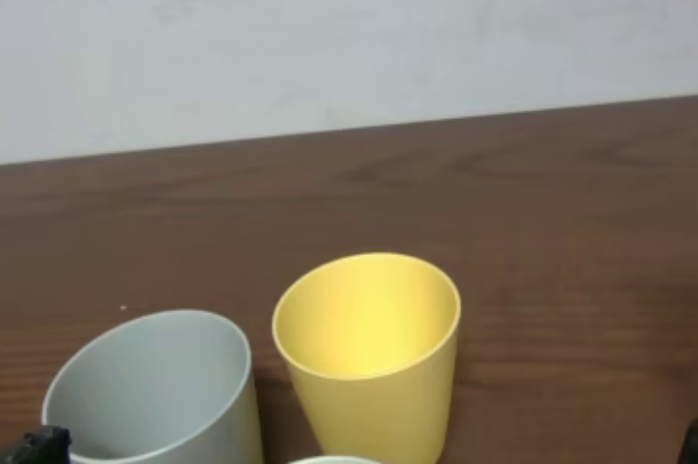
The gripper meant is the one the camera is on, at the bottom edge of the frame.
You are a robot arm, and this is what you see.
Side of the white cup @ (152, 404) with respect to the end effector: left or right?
left

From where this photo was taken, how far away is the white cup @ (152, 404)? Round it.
11 inches

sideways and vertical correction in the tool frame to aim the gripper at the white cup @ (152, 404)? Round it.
left: 4 inches, down: 5 inches

